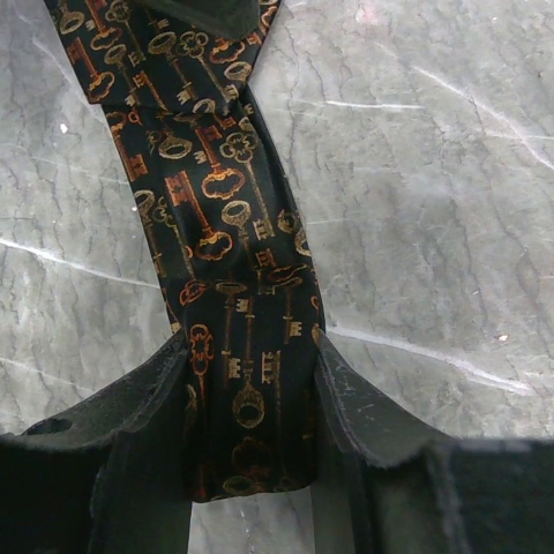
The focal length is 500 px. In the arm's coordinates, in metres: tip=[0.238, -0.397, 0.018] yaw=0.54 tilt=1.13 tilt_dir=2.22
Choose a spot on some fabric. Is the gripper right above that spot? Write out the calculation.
Fabric: pixel (166, 74)
Where the gripper would land: (258, 338)
Offset right in the picture ≈ -0.034 m
Offset up in the picture ≈ 0.091 m
Picture right, in the arm's axes = (cos(yaw), sin(yaw)) = (cos(0.54), sin(0.54)) = (0.858, 0.514)
Picture up, in the arm's axes = (-sin(yaw), cos(yaw)) = (-0.514, 0.858)
Move = offset right × picture right + offset up × picture up = -0.034 × (0.858, 0.514) + 0.091 × (-0.514, 0.858) = (-0.076, 0.061) m
Goal = tip + move = (0.238, -0.397) + (-0.076, 0.061) = (0.162, -0.336) m
Distance to move = √((-0.076)² + 0.061²) = 0.097 m
Lined up (within 0.02 m)? 0.097 ≥ 0.02, so no
